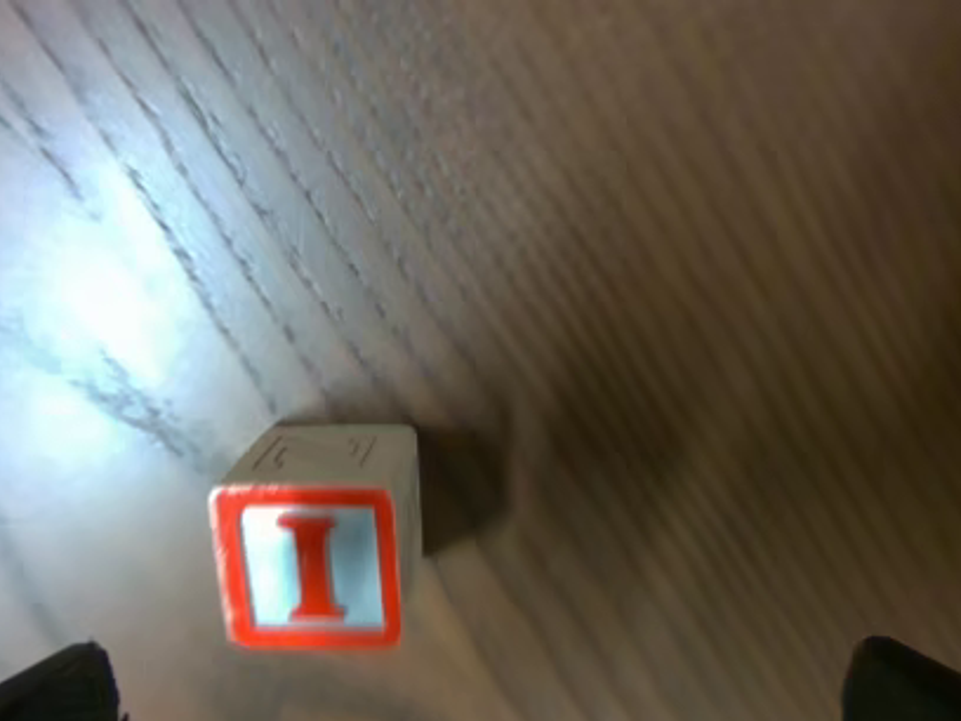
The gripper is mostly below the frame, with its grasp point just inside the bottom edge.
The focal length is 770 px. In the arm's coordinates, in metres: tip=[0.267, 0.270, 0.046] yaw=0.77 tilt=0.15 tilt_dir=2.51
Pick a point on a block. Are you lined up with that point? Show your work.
Block: pixel (316, 519)
Going straight down, the gripper lands at: (477, 514)
Gap right in the picture ≈ -0.025 m
Gap up in the picture ≈ 0.012 m
Picture right, in the arm's axes = (cos(yaw), sin(yaw)) = (cos(0.77), sin(0.77)) = (0.718, 0.696)
Picture up, in the arm's axes = (-sin(yaw), cos(yaw)) = (-0.696, 0.718)
Move = gap right · picture right + gap up · picture up = -0.025 · (0.718, 0.696) + 0.012 · (-0.696, 0.718) = (-0.026, -0.009) m
Goal = tip + move = (0.267, 0.270) + (-0.026, -0.009) = (0.241, 0.261) m
Length of the move = √((-0.026)² + (-0.009)²) = 0.028 m
Lined up (within 0.02 m)? 0.028 ≥ 0.02, so no
